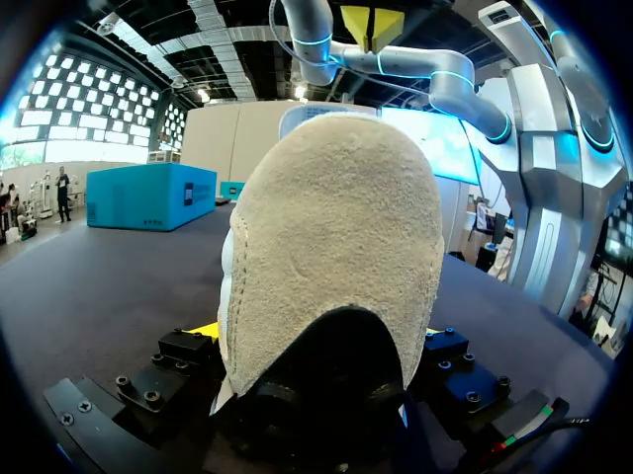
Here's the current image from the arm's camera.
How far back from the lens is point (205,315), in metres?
Approximately 0.15 m
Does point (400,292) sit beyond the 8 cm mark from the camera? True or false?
False
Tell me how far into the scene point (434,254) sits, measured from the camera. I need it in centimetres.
Approximately 6 cm
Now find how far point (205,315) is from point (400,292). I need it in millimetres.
Approximately 149 mm
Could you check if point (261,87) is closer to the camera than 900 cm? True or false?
True
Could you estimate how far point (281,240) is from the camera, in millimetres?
Approximately 62 mm
